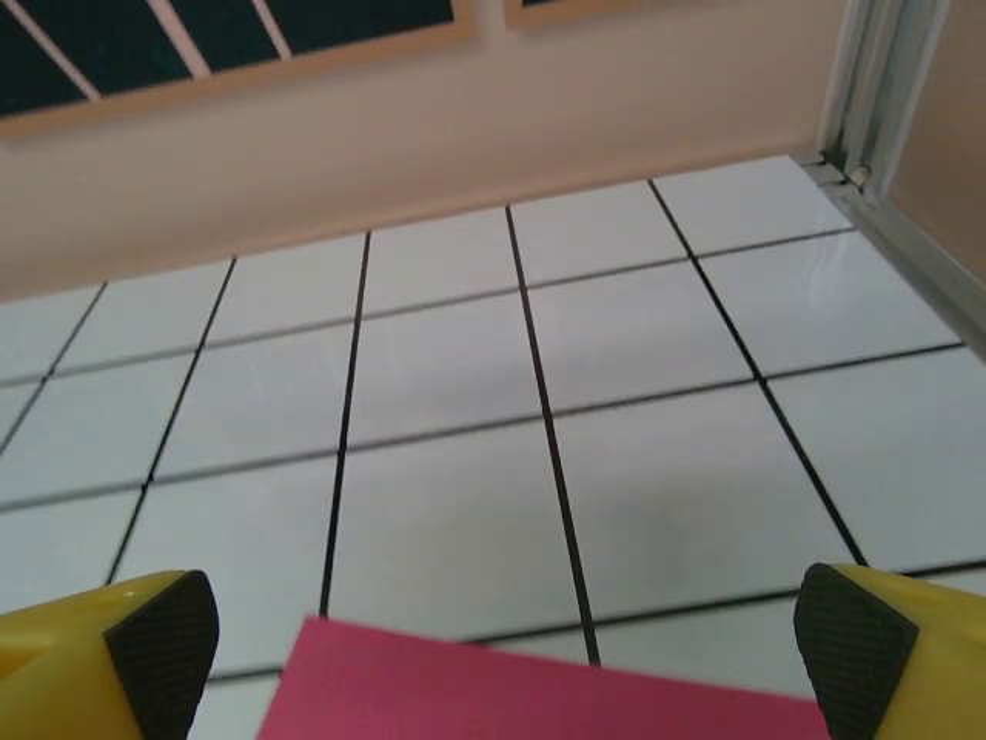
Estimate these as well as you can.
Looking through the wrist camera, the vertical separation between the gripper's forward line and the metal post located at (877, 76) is 7 cm up.
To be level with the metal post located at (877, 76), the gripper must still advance 37 cm.
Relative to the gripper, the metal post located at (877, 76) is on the right.
